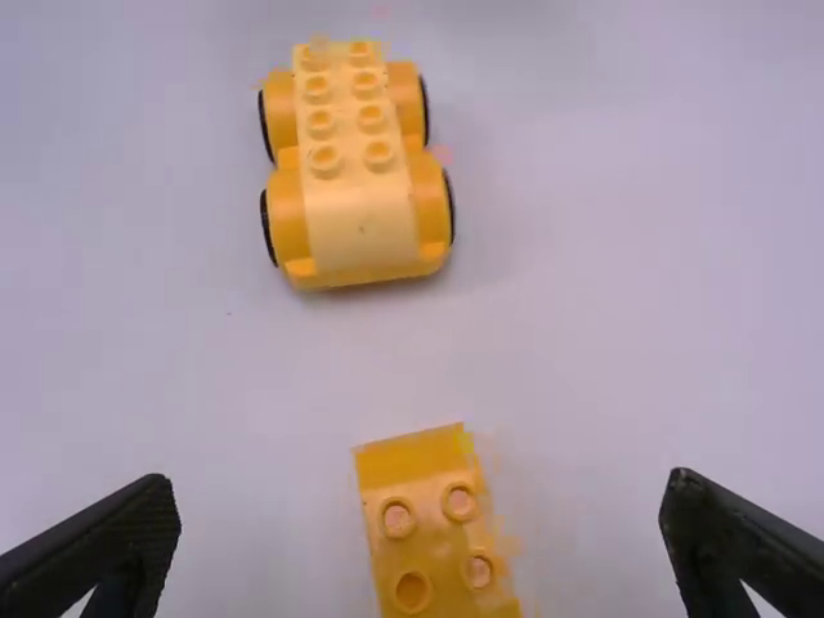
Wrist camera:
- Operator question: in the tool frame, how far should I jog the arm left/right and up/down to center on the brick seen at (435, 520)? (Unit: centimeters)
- Shift 0.4 centimeters right and 2.0 centimeters down.
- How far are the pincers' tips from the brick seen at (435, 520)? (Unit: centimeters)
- Looks like 2.5 centimeters.
